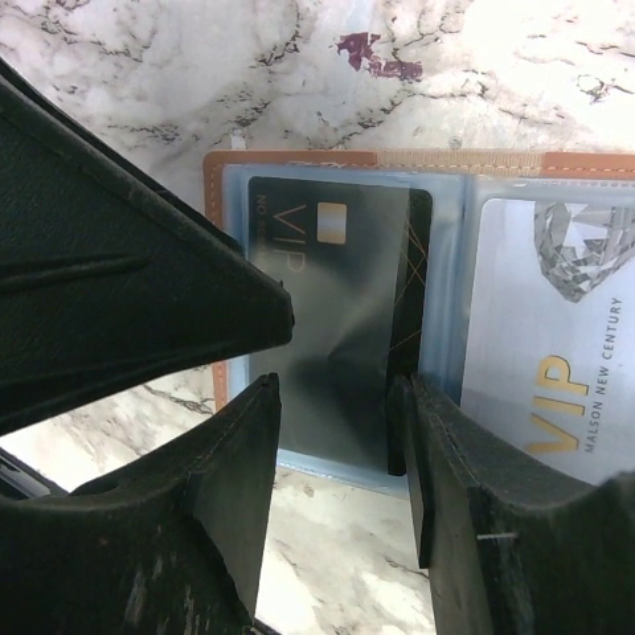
How far does the arm still need to advance before the fingertips are even with the dark credit card at pixel [343, 245] in inches? Return JSON.
=> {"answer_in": 1.1}
How far must the jaws travel forward to reach the level of the small dark-red stain at pixel [357, 45] in inches? Return JSON.
=> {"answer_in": 2.5}
From the jaws, how far left or right is the small dark-red stain at pixel [357, 45] in inches? Return JSON. Use signs: + is left.
=> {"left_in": -0.2}
gripper has to go right for the pale credit card at pixel [602, 303]? Return JSON.
=> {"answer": true}
